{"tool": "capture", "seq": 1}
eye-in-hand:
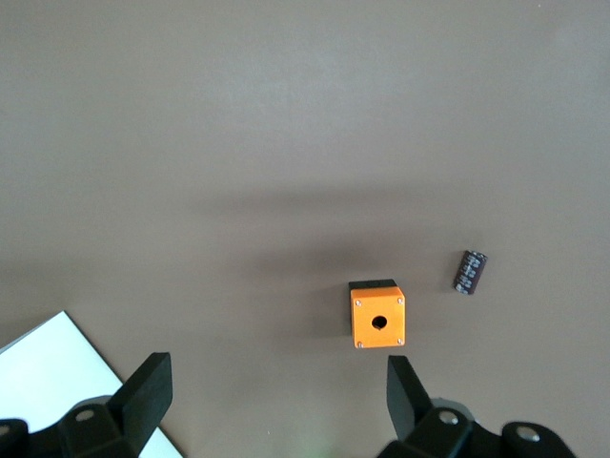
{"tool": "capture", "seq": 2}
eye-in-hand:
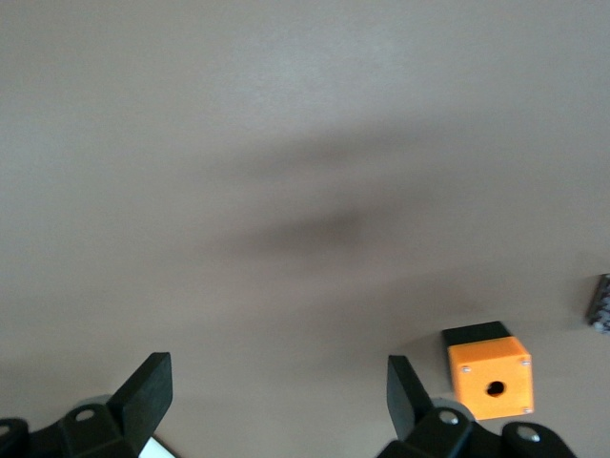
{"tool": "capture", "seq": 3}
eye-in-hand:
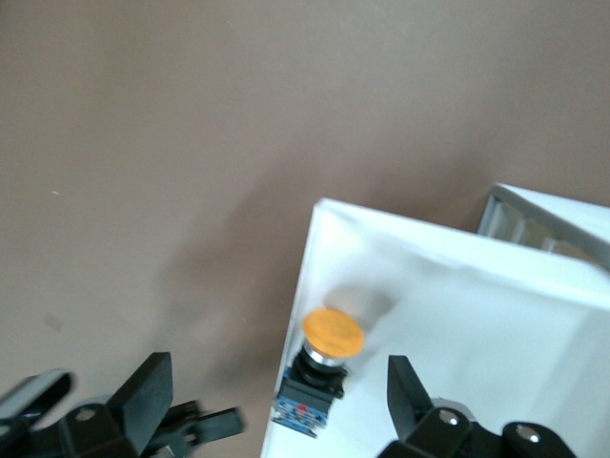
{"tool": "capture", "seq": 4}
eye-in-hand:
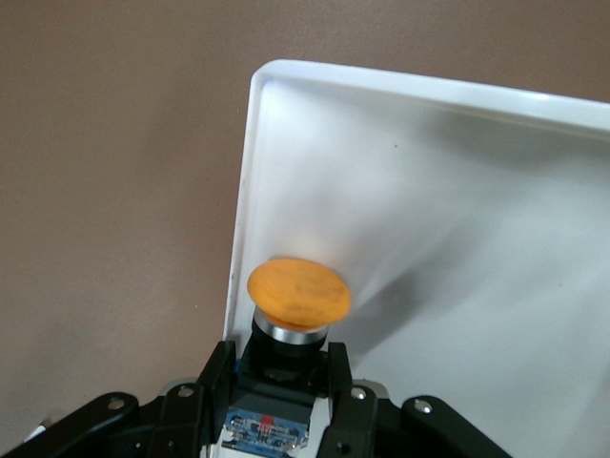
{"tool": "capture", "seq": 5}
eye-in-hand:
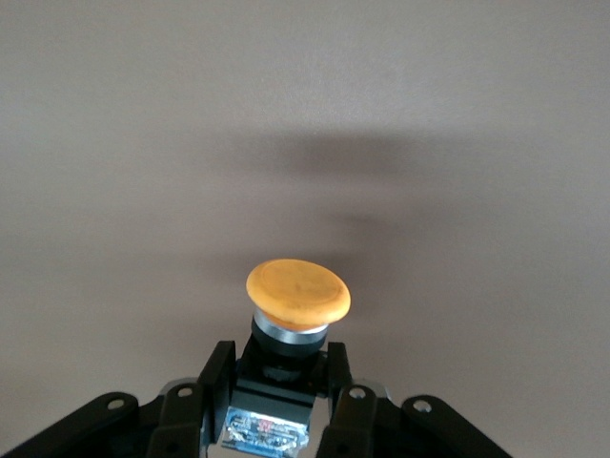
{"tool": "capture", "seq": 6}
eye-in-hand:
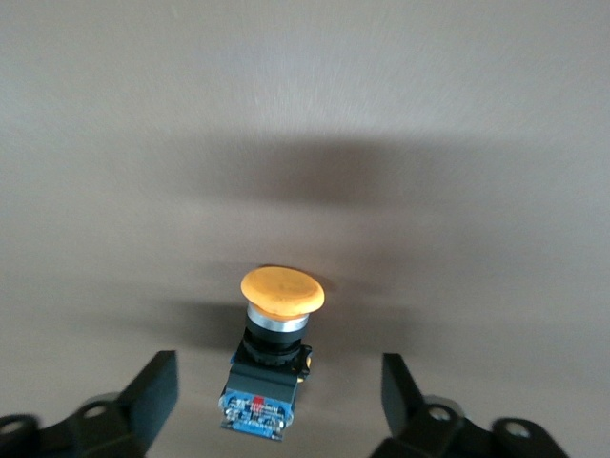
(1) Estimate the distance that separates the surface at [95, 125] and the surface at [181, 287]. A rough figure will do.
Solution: ~90 millimeters.
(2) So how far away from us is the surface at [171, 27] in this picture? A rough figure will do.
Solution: ~162 millimeters.
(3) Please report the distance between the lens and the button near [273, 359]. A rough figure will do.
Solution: ~169 millimeters.
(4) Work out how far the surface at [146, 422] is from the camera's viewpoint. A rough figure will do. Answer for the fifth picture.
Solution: ~110 millimeters.
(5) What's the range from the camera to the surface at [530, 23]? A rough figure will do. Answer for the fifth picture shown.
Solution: ~236 millimeters.
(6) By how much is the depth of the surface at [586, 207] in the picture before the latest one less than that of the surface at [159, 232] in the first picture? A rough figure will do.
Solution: 287 millimeters.
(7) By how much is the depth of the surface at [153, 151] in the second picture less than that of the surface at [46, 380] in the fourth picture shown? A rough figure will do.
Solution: 79 millimeters.
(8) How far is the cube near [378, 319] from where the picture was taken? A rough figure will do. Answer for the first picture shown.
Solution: ~536 millimeters.
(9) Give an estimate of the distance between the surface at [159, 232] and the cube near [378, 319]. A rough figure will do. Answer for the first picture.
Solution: ~348 millimeters.
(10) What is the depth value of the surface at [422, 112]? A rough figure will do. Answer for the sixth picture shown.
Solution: ~161 millimeters.
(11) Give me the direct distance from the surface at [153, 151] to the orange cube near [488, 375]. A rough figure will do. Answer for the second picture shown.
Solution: ~423 millimeters.
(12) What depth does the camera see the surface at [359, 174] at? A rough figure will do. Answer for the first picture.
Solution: ~528 millimeters.
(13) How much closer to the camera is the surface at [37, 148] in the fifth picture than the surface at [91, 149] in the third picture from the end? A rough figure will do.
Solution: 69 millimeters.
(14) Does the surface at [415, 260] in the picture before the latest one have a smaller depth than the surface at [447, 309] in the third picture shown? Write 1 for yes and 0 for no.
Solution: 0
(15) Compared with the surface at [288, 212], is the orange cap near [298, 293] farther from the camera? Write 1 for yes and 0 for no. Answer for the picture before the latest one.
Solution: 0
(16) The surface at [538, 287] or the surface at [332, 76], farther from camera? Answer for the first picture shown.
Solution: The surface at [538, 287].
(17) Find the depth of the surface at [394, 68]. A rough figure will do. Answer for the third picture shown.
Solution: ~381 millimeters.
